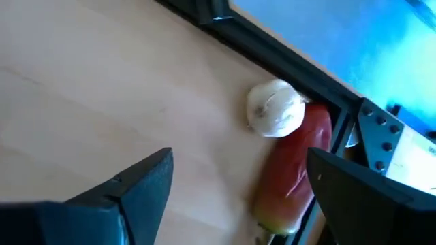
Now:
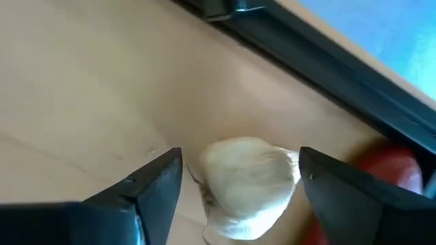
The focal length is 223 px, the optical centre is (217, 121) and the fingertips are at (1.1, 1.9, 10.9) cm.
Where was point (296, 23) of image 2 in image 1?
[253, 27]
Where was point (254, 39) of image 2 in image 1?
[228, 37]
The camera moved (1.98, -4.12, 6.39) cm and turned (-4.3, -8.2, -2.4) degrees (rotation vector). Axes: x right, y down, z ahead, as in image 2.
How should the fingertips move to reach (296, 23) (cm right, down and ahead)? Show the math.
In image 1: (253, 27)
Lens distortion: small
Corrected for the turn = (253, 27) rotated by (4.3, 8.2, 2.4) degrees = (293, 5)
Disparity in y = 5 − 23 = -18 px
Pixels from centre = 5 − 121 = -116 px
Depth = (focal length × move down − pixels from centre × move ahead) ÷ disparity = (223 × (-4.12) − (-116) × 6.39) ÷ (-18) = (-918.76 − (-741.24)) ÷ (-18) = -177.52 ÷ (-18) = 9.9 cm
Right of the camera = (x − centre x) × depth ÷ focal length = (296 − 217) × 9.9 ÷ 223 = 3.5 cm
Down from the camera = (y − centre y) × depth ÷ focal length = (23 − 121) × 9.9 ÷ 223 = -4.4 cm
From the fingertips = (right, down, depth) − fingertips = (3.5, -4.4, 9.9) − (1.1, 1.9, 10.9) = (2.4, -6.3, -1.0) cm
Between the fingers? no
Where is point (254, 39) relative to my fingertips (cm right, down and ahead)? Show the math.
In image 1: (228, 37)
Lens distortion: small
Corrected for the turn = (228, 37) rotated by (4.3, 8.2, 2.4) degrees = (265, 17)
Disparity in y = 17 − 39 = -22 px
Pixels from centre = 17 − 121 = -104 px
Depth = (focal length × move down − pixels from centre × move ahead) ÷ disparity = (223 × (-4.12) − (-104) × 6.39) ÷ (-22) = (-918.76 − (-664.56)) ÷ (-22) = -254.2 ÷ (-22) = 11.6 cm
Right of the camera = (x − centre x) × depth ÷ focal length = (254 − 217) × 11.6 ÷ 223 = 1.9 cm
Down from the camera = (y − centre y) × depth ÷ focal length = (39 − 121) × 11.6 ÷ 223 = -4.3 cm
From the fingertips = (right, down, depth) − fingertips = (1.9, -4.3, 11.6) − (1.1, 1.9, 10.9) = (0.8, -6.2, 0.7) cm
Between the fingers? no
